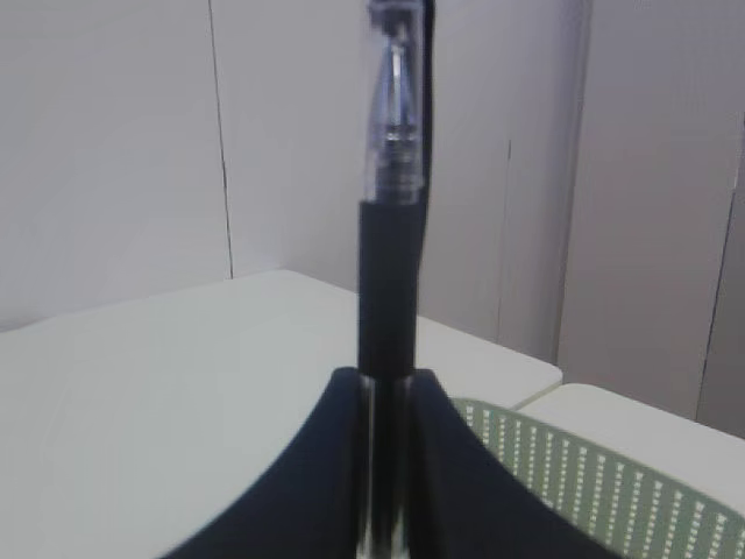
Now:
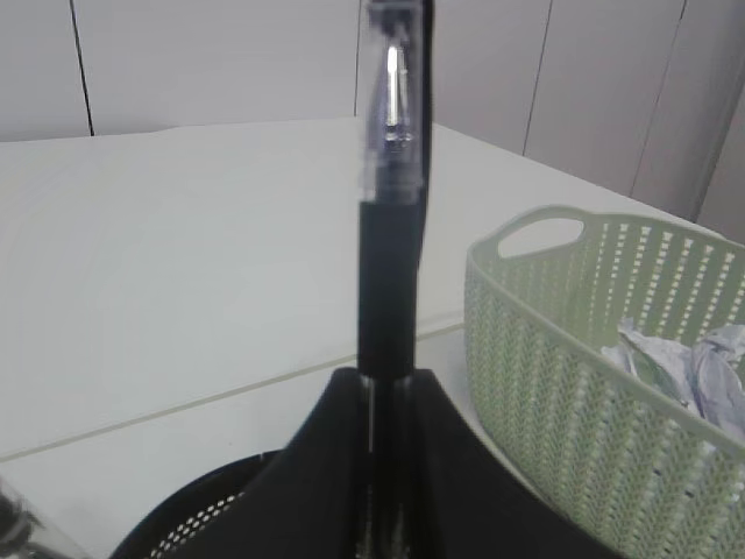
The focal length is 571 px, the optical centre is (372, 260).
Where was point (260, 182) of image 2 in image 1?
[135, 370]
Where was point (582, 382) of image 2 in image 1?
out of view
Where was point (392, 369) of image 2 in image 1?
on the gripper
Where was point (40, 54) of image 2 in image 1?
out of view
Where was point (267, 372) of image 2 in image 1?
out of view
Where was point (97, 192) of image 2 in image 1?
out of view
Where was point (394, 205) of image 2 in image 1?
moved
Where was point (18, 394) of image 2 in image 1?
out of view
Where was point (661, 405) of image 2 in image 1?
out of view
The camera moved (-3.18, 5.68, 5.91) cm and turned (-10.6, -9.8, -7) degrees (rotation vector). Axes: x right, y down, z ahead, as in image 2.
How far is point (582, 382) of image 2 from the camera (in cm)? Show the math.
In image 1: out of view, so can't triangulate
Depth by eye ~ 21.0 cm
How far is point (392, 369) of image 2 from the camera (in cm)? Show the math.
In image 1: it moves with the camera, so can't triangulate
Depth by eye ~ 9.6 cm
